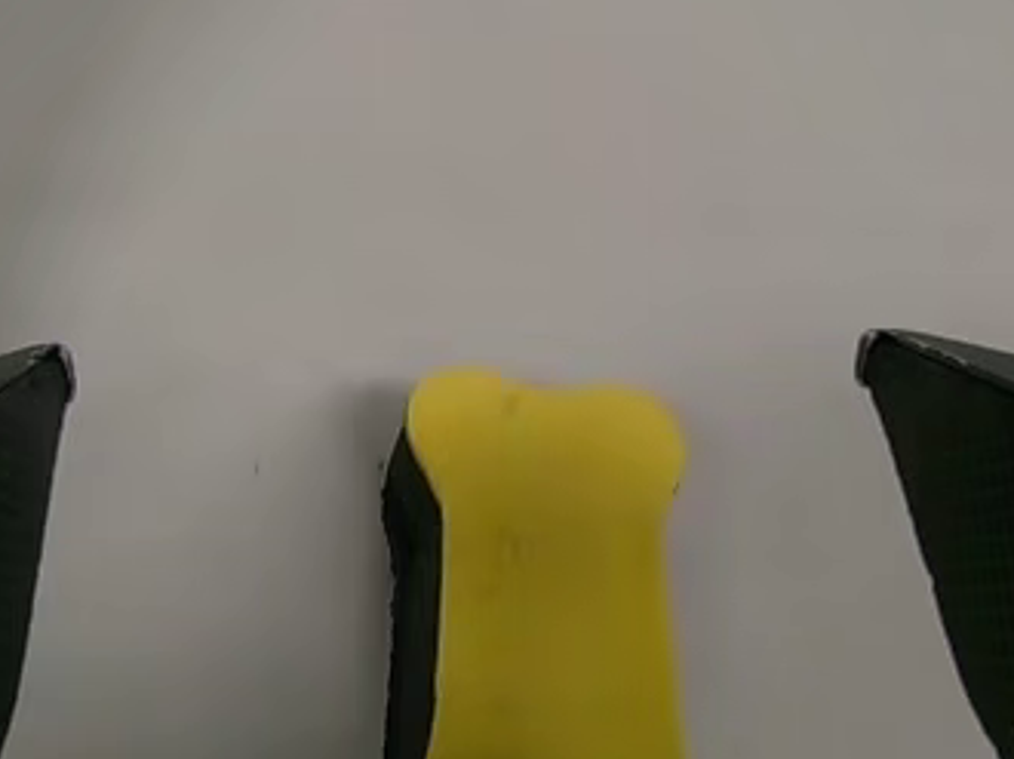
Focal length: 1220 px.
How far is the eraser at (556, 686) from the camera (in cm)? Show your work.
Real span ~ 3.8 cm
Edges: (387, 677), (681, 694)
Span in pixels = sqrt((681 - 387)**2 + (694 - 677)**2) = 294 px
Depth = focal length * real span / span in pixels = 1220 * 3.8 / 294 = 15.8 cm
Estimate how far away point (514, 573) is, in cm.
15.8
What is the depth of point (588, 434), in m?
0.169
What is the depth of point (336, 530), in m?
0.181
